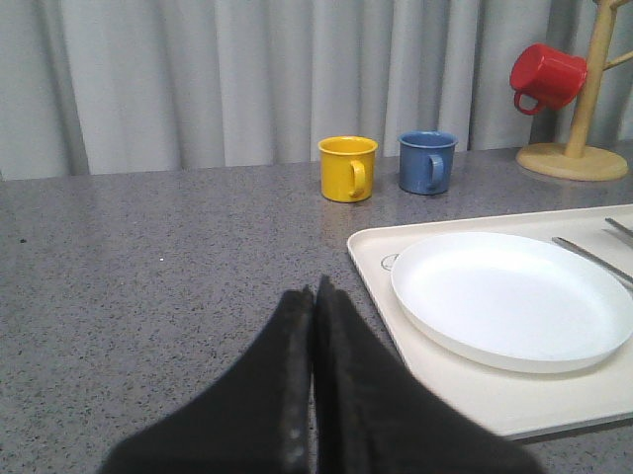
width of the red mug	97 millimeters
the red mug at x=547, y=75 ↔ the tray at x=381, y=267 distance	387 millimeters
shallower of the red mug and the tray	the tray
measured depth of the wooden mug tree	713 millimeters
